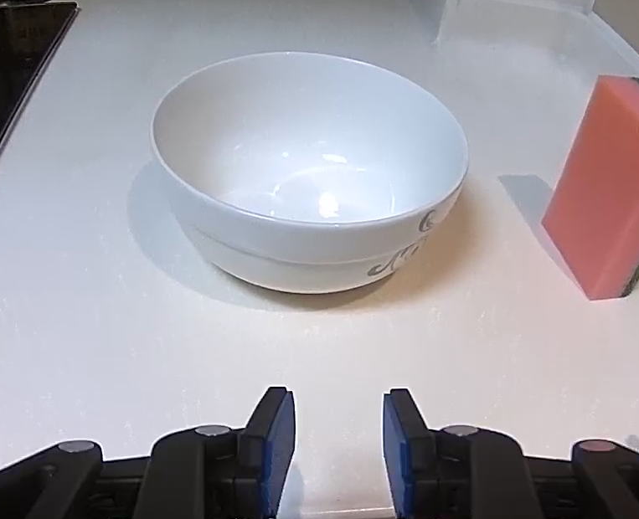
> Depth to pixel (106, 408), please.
257 mm.
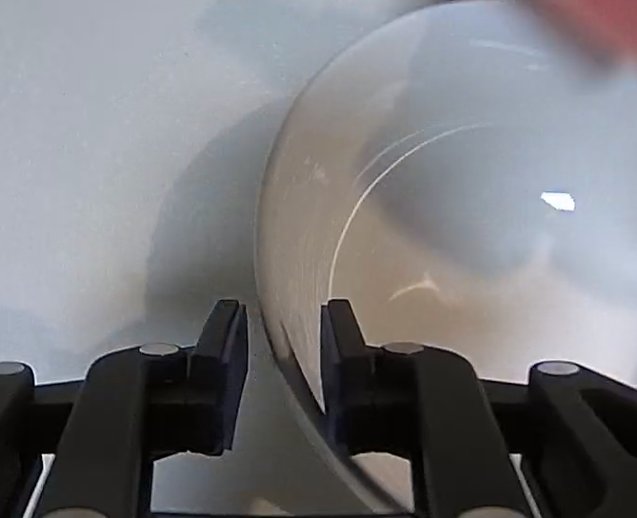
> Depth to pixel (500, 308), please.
210 mm.
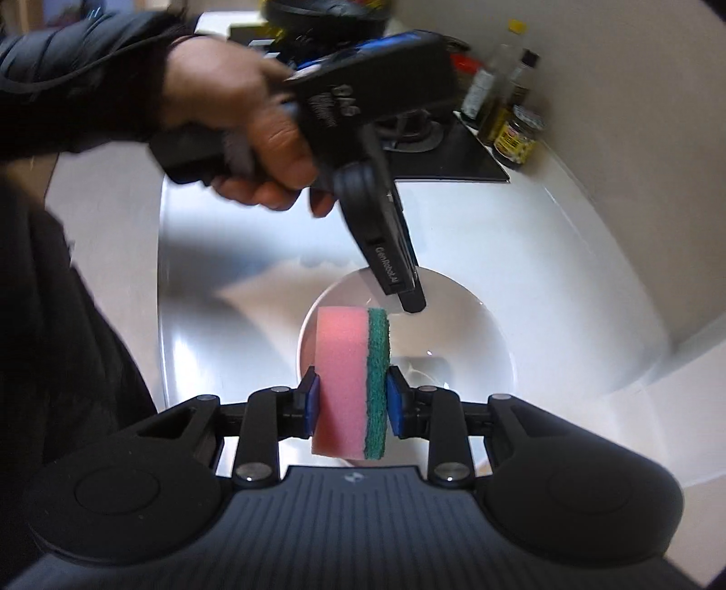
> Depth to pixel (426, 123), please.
487 mm.
